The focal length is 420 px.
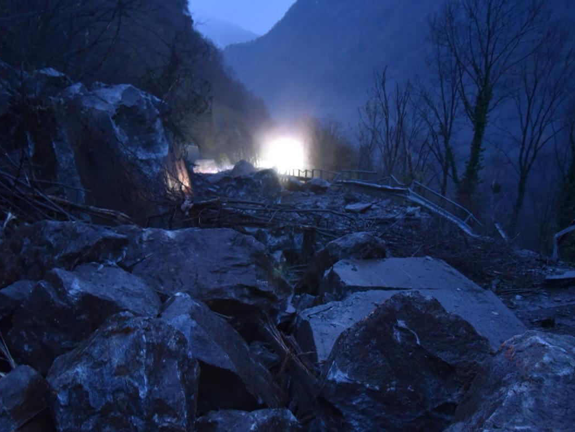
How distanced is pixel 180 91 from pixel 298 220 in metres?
9.70

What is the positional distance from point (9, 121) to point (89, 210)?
318 cm

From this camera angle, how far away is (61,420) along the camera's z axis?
136 cm

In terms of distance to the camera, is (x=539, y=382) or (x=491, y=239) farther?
(x=491, y=239)

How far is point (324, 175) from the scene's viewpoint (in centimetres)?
2679

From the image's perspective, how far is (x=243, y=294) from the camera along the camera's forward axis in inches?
111

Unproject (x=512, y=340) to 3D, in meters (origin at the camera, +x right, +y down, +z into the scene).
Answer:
(0.78, 0.44, 1.50)

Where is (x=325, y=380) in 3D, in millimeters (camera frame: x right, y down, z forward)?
(163, 703, 1812)

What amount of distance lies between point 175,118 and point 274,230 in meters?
7.37

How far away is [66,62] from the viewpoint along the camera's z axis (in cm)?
959

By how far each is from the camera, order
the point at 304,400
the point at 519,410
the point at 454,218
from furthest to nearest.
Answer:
the point at 454,218
the point at 304,400
the point at 519,410

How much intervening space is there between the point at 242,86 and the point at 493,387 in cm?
5206

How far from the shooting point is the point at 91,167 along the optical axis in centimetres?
731

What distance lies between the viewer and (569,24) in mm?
23601

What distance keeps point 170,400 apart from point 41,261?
173 cm

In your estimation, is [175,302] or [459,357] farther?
[175,302]

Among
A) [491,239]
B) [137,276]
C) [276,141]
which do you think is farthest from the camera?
[276,141]

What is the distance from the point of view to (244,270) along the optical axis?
9.95 feet

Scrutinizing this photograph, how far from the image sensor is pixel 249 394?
1843 mm

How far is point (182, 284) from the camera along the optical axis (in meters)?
2.82

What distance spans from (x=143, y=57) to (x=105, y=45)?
5.69 m

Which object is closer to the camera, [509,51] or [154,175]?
[154,175]

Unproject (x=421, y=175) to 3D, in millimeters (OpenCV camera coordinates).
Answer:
(6136, -1843, 19663)
